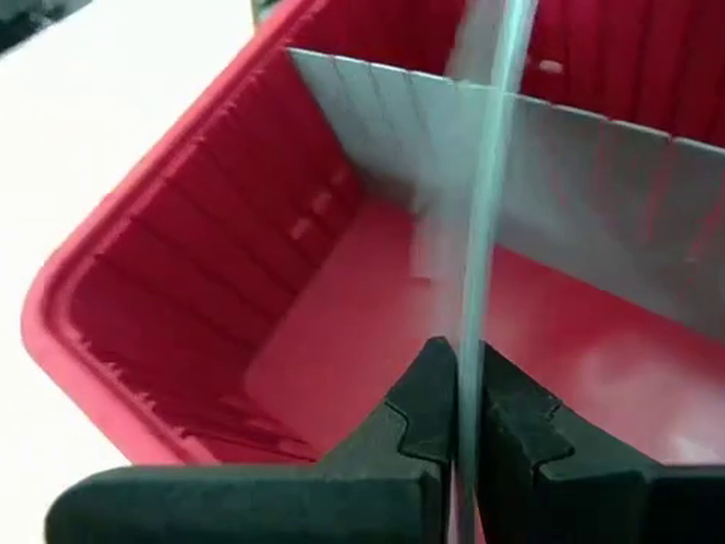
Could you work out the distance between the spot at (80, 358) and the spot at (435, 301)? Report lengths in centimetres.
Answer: Approx. 26.1 cm
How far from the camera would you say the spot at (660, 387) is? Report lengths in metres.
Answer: Approx. 0.334 m
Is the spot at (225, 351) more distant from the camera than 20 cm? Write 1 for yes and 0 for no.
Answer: 1
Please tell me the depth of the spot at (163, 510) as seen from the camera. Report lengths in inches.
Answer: Approx. 1.5 in
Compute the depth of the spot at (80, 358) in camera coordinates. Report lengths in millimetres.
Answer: Approx. 280 mm
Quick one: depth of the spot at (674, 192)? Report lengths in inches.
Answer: Approx. 9.4 in
